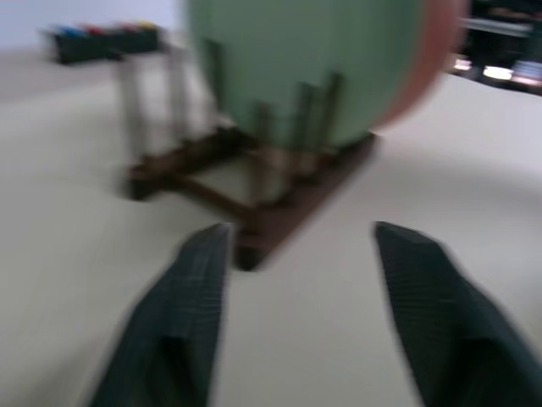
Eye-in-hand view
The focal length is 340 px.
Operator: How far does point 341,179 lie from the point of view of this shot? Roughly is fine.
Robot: 0.27 meters.
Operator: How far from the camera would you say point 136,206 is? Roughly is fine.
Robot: 0.23 meters.
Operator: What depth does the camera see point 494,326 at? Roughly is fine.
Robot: 0.06 meters.
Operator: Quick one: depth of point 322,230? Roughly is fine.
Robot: 0.23 meters.
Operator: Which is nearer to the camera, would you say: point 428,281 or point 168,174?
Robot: Point 428,281.
